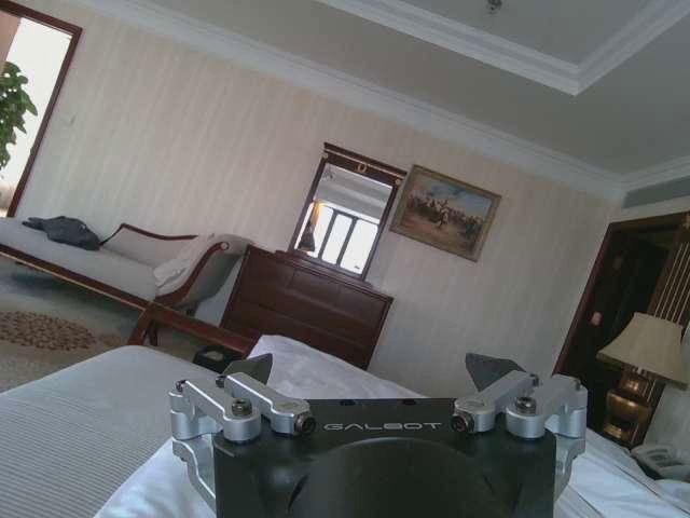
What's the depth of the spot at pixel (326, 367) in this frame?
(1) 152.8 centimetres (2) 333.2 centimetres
(1)
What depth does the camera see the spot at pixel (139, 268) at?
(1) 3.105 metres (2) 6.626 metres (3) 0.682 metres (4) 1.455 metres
(1)
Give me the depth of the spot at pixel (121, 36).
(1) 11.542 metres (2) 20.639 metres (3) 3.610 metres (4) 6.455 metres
(3)
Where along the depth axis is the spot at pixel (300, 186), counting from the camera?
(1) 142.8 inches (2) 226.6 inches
(1)
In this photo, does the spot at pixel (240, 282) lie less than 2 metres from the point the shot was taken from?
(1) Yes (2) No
(2)
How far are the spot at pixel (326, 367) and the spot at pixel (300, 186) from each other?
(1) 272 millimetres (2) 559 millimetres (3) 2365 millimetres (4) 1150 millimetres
(3)
